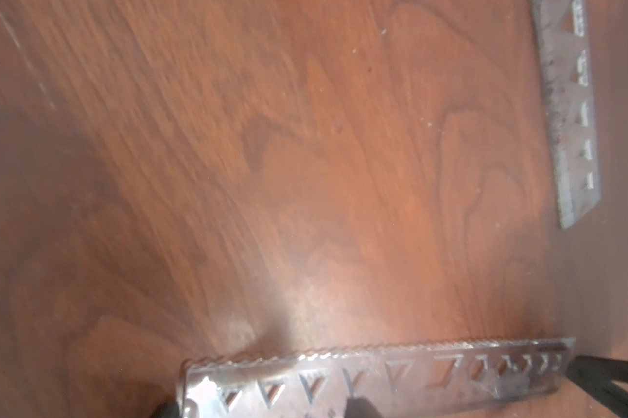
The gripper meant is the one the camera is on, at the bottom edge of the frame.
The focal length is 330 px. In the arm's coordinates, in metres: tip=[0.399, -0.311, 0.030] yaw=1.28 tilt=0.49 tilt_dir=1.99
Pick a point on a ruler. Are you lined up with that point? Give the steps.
Ruler: pixel (258, 404)
Where the gripper would land: (254, 382)
Gap right in the picture ~ 0.001 m
Gap up in the picture ~ -0.008 m
Picture right, in the arm's axes = (cos(yaw), sin(yaw)) = (cos(1.28), sin(1.28)) = (0.287, 0.958)
Picture up, in the arm's axes = (-sin(yaw), cos(yaw)) = (-0.958, 0.287)
Move = gap right * picture right + gap up * picture up = 0.001 * (0.287, 0.958) + (-0.008) * (-0.958, 0.287) = (0.008, -0.001) m
Target = tip + move = (0.399, -0.311) + (0.008, -0.001) = (0.407, -0.312) m
Length of the move = sqrt(0.008**2 + (-0.001)**2) = 0.008 m
Lined up (within 0.02 m)? 0.008 < 0.02, so yes
